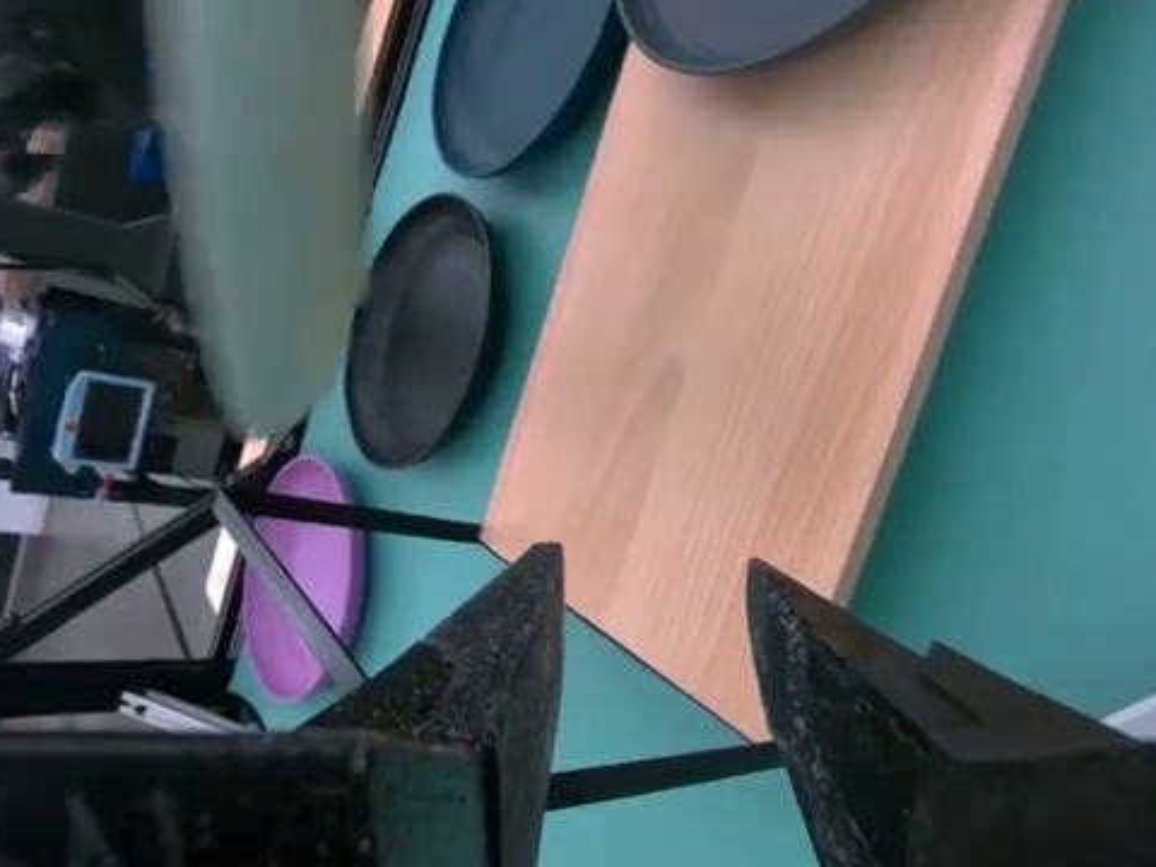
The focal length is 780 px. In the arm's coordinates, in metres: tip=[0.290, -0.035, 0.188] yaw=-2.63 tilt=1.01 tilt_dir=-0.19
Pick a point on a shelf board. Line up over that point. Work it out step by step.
Shelf board: at (783, 314)
Spot straight below the gripper: (1115, 594)
Offset right in the picture ≈ -0.084 m
Offset up in the picture ≈ 0.104 m
Picture right, in the arm's axes = (cos(yaw), sin(yaw)) = (cos(-2.63), sin(-2.63)) = (-0.872, -0.490)
Picture up, in the arm's axes = (-sin(yaw), cos(yaw)) = (0.490, -0.872)
Move = offset right × picture right + offset up × picture up = -0.084 × (-0.872, -0.490) + 0.104 × (0.490, -0.872) = (0.124, -0.050) m
Target = tip + move = (0.290, -0.035) + (0.124, -0.050) = (0.414, -0.085) m
Distance to move = √(0.124² + (-0.050)²) = 0.134 m
Already lined up (within 0.02 m)? 0.134 ≥ 0.02, so no
